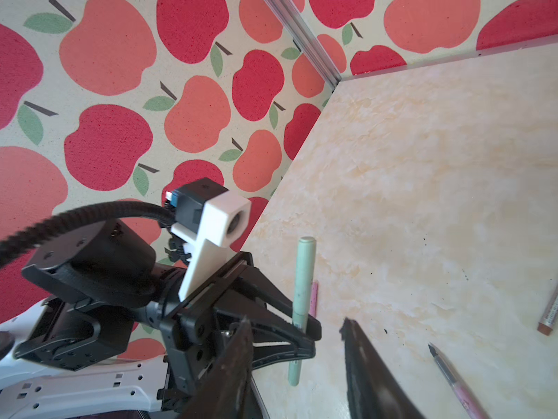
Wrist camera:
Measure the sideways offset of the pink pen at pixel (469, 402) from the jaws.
right by 18.0 centimetres
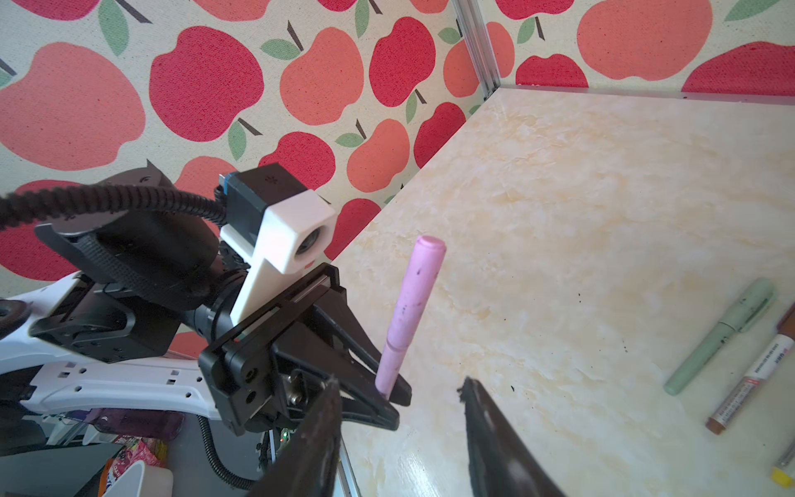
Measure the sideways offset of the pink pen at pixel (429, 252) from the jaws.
right by 1.2 centimetres
